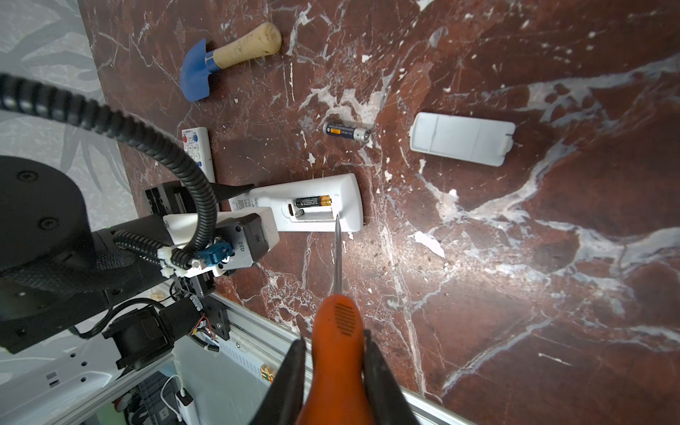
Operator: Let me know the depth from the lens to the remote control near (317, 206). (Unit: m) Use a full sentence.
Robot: The distance from the camera to the remote control near (317, 206) is 0.227 m.
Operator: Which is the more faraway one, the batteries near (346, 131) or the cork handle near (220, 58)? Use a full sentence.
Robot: Comparing how far the batteries near (346, 131) and the cork handle near (220, 58) are from the camera, the farther is the cork handle.
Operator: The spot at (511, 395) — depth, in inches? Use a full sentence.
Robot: From where the picture was taken, the spot at (511, 395) is about 7.3 in away.
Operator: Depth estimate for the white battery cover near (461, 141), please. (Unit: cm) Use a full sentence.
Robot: The white battery cover near (461, 141) sits 16.2 cm from the camera.
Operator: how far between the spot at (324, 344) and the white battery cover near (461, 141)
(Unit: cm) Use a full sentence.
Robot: The Euclidean distance from the spot at (324, 344) to the white battery cover near (461, 141) measures 14.8 cm.
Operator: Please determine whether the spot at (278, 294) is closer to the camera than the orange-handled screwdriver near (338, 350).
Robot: no
